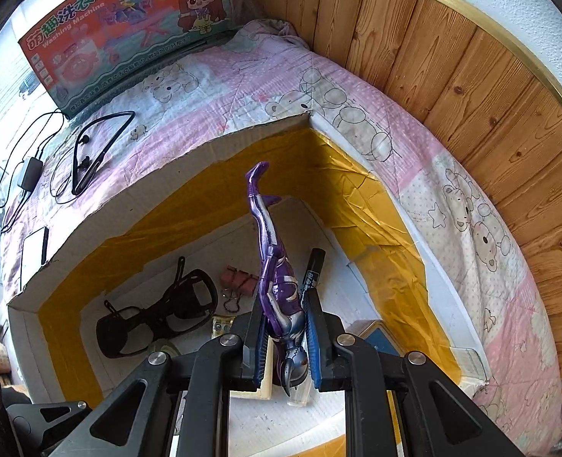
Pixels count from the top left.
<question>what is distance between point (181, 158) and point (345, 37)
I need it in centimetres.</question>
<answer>38.8</answer>
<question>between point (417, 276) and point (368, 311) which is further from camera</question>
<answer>point (368, 311)</answer>
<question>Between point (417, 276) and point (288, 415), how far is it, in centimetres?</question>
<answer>17.3</answer>
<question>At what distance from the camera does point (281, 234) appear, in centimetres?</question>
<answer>23.5</answer>
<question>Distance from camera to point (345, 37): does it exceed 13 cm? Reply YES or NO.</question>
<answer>YES</answer>
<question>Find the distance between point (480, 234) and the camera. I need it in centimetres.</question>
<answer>24.3</answer>
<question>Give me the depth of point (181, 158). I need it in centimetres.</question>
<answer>12.7</answer>
